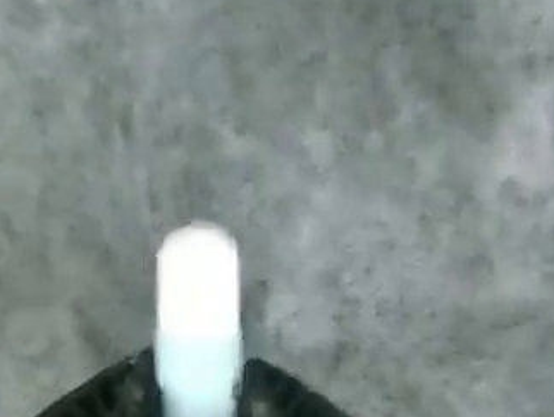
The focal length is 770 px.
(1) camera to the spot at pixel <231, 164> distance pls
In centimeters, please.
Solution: The spot at pixel <231, 164> sits about 12.0 centimeters away.
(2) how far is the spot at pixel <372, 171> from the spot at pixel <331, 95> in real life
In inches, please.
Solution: Just about 0.5 inches.
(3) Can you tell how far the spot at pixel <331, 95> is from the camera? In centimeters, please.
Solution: The depth is 12.0 centimeters.
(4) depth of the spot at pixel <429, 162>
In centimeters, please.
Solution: Around 12.5 centimeters.
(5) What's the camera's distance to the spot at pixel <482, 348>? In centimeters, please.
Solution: Depth: 13.3 centimeters.
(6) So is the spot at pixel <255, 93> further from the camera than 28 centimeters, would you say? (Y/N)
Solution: N.
